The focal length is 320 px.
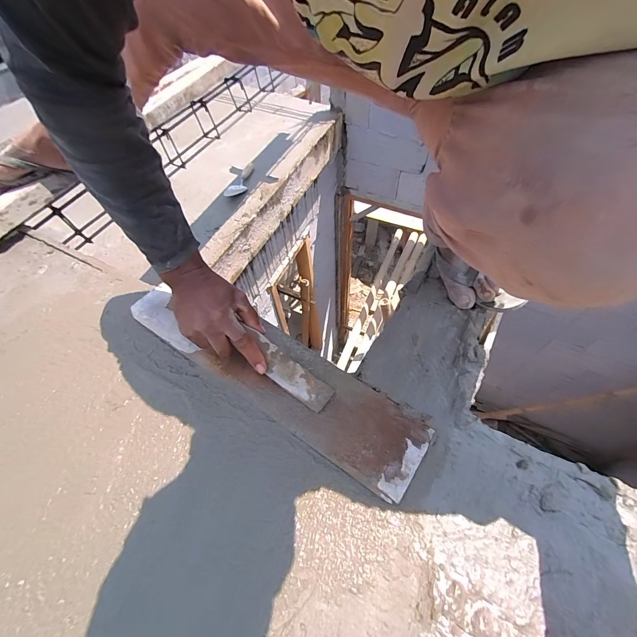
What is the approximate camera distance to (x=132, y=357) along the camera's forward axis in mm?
478

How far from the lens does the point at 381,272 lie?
7.591 ft

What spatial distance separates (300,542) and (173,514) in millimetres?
147

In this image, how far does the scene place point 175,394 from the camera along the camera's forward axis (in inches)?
17.30

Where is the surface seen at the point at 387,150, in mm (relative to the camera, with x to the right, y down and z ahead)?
(442, -1073, 2037)

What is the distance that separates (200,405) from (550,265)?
1.347 ft

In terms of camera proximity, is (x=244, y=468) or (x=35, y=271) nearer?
(x=244, y=468)

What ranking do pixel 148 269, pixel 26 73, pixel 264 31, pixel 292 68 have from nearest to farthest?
pixel 26 73, pixel 264 31, pixel 292 68, pixel 148 269

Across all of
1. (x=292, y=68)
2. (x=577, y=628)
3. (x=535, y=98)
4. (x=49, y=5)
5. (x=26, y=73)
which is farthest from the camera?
(x=292, y=68)

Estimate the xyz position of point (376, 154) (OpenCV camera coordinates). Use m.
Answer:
(0.379, -1.069, 2.084)

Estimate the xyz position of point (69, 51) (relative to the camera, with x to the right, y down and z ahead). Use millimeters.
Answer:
(-190, -203, 243)

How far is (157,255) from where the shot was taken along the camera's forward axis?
0.380m

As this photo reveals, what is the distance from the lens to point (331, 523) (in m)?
0.347

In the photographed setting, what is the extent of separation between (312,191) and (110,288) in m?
1.654

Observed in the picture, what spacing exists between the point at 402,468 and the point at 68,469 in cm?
40.0

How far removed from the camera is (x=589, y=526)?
0.334 meters

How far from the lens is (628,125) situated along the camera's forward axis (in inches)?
5.10

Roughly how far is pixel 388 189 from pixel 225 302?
2045 millimetres

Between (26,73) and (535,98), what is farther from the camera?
(26,73)

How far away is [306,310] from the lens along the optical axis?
2.674m

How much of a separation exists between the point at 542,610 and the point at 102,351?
613 mm

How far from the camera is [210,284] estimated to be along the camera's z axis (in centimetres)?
39.9

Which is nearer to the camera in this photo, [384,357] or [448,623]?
[448,623]
